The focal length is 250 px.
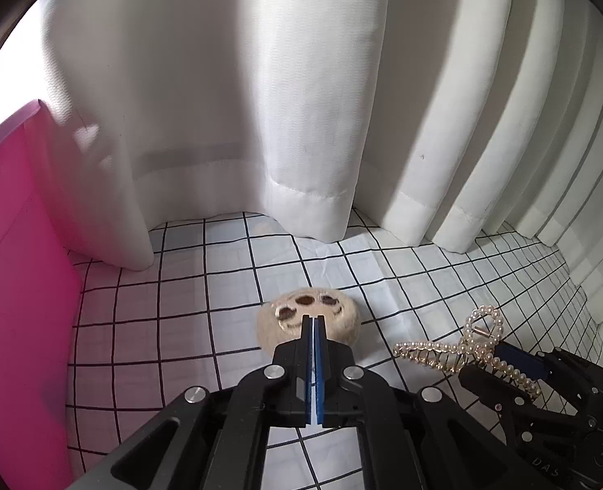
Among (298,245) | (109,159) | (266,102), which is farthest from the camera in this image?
(298,245)

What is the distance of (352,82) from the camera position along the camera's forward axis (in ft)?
0.42

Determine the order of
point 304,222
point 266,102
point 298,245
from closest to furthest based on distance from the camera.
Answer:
point 266,102 < point 304,222 < point 298,245

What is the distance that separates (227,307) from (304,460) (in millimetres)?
139

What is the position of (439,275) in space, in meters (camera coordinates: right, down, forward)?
(0.166, 0.035, 0.269)

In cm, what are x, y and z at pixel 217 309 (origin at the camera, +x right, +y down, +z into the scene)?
(-7.2, 5.4, 20.1)

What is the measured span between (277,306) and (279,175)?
10.8 cm

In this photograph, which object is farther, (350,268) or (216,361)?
(350,268)

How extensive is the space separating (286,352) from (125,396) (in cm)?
15.6

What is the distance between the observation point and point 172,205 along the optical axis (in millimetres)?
243

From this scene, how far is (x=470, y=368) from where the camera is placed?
0.12 m

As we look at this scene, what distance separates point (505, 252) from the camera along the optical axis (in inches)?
13.05

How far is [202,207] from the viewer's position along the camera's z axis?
0.842 feet

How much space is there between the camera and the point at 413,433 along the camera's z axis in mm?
55

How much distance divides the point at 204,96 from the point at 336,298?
0.20 meters

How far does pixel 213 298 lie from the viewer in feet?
0.68

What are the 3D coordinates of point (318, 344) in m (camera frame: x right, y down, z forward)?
(0.007, 0.042, 0.099)

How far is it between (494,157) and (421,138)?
3.44 inches

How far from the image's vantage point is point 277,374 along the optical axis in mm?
76

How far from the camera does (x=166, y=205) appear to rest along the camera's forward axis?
0.24 m

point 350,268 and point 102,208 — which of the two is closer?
point 102,208

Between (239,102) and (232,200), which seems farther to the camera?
(232,200)

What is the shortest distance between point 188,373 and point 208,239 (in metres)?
0.14
